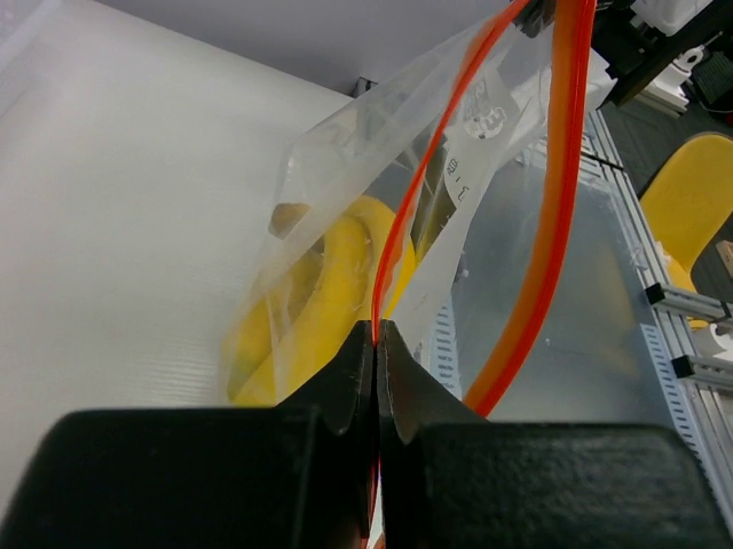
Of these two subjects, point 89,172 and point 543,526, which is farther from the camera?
point 89,172

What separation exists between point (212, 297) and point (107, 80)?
0.961ft

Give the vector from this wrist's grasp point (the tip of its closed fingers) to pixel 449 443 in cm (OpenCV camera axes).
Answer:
(0.5, -0.7, -11.6)

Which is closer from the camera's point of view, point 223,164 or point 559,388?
point 223,164

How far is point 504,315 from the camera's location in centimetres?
56.8

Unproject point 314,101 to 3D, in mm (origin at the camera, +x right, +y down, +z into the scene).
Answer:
(-82, -246, 630)

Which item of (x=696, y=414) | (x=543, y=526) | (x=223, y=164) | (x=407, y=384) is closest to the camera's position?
(x=543, y=526)

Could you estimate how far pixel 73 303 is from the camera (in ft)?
1.213

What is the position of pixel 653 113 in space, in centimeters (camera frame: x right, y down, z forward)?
(225.0, -129.5, 354.2)

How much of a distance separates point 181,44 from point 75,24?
0.381 ft

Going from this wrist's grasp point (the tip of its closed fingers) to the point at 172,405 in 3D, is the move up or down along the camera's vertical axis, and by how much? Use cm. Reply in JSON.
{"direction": "down", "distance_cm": 8.7}

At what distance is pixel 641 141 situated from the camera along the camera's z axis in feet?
10.297

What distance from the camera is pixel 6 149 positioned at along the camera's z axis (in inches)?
16.19

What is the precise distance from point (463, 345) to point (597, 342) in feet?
0.747

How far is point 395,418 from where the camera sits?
0.074 meters

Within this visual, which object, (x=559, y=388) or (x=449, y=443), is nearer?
(x=449, y=443)

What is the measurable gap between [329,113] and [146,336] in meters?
0.397

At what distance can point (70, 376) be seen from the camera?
0.343m

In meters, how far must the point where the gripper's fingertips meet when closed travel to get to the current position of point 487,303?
0.442

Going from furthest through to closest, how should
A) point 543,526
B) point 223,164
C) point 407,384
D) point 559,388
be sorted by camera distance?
point 559,388 → point 223,164 → point 407,384 → point 543,526

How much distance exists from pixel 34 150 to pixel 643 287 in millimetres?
837

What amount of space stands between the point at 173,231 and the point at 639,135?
3599 millimetres

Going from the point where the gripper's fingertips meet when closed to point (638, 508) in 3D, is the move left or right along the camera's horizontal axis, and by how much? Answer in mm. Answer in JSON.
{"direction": "right", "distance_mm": 17}

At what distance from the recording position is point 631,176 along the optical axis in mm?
2769

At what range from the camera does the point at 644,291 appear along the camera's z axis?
725 millimetres

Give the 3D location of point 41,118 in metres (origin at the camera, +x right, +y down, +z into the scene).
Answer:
(-0.331, -0.157, 0.442)

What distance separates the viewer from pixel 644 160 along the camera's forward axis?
9.800 ft
